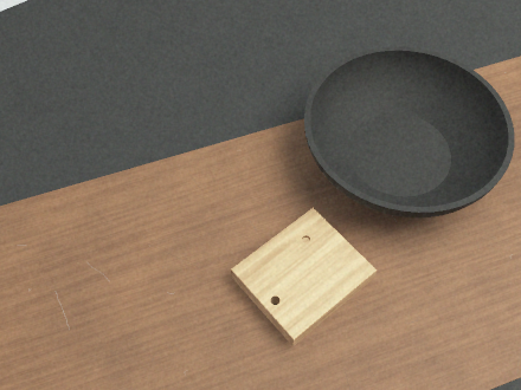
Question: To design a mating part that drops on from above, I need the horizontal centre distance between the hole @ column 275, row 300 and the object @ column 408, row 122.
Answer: 18.3 cm

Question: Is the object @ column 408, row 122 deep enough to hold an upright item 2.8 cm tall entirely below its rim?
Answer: yes

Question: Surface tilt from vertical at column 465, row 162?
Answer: 55 degrees

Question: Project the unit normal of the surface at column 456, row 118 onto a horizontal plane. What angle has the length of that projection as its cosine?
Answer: 52 degrees

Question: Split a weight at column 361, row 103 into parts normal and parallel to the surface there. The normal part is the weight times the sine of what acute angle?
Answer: 54 degrees

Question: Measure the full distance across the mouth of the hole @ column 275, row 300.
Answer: 0.7 cm

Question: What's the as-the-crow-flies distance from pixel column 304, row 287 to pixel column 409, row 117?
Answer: 20.3 cm

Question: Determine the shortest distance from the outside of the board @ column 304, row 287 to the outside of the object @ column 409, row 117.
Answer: 2.6 cm

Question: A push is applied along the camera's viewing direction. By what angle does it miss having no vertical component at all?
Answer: 58 degrees

